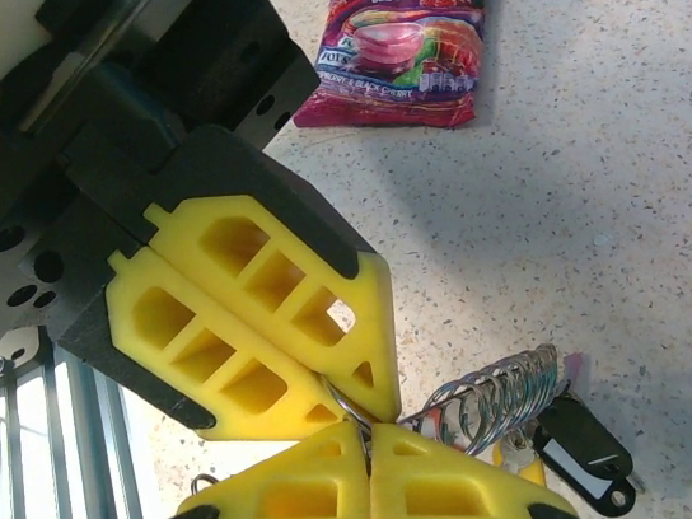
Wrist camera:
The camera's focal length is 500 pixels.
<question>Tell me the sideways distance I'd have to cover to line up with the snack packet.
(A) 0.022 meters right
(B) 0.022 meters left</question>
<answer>(A) 0.022 meters right</answer>
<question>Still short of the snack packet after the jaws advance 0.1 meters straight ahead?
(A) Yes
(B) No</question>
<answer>(A) Yes</answer>
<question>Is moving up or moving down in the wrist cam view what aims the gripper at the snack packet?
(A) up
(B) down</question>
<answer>(A) up</answer>
